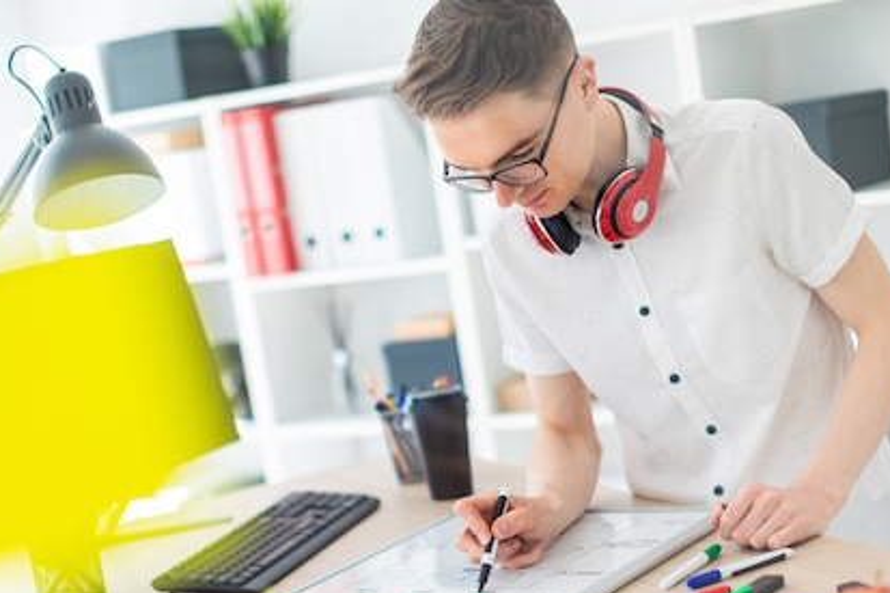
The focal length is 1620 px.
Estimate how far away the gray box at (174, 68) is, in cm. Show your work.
Opposite edges: (103, 78), (240, 52)
Actual size ≈ 31.2 cm
Apparent size = √((240 − 103)² + (78 − 52)²) = 139 px
Depth = focal length × actual size / apparent size = 1620 × 31.2 / 139 = 363.6 cm
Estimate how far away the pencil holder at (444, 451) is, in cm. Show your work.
Opposite edges: (436, 389), (446, 501)
Actual size ≈ 15.9 cm
Apparent size = √((446 − 436)² + (501 − 389)²) = 112 px
Depth = focal length × actual size / apparent size = 1620 × 15.9 / 112 = 230.0 cm
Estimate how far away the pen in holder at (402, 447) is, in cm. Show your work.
Opposite edges: (392, 410), (414, 484)
Actual size ≈ 11.6 cm
Apparent size = √((414 − 392)² + (484 − 410)²) = 77 px
Depth = focal length × actual size / apparent size = 1620 × 11.6 / 77 = 244.1 cm
